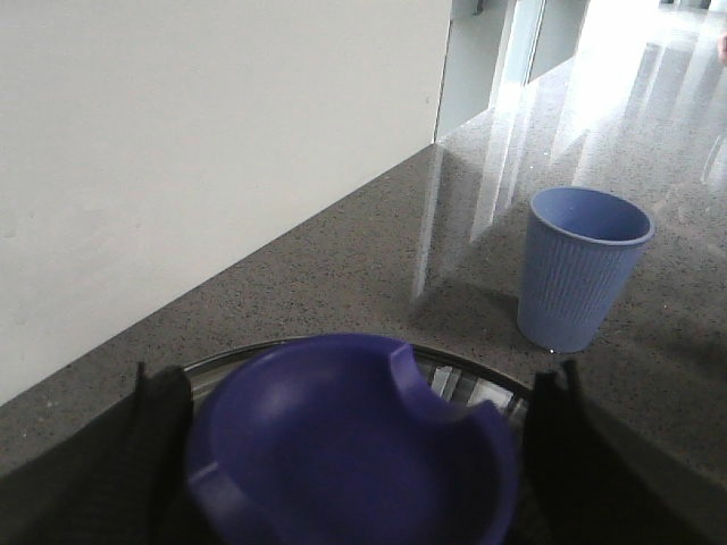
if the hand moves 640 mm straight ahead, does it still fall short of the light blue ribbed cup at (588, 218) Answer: No
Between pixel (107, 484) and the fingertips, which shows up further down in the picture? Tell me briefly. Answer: In the picture, pixel (107, 484) appears further down.
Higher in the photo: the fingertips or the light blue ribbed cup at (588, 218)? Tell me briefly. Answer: The light blue ribbed cup at (588, 218) is higher in the photo.
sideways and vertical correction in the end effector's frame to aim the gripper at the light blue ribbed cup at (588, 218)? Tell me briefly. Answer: The gripper should go 17.1 cm right and 5.2 cm down.
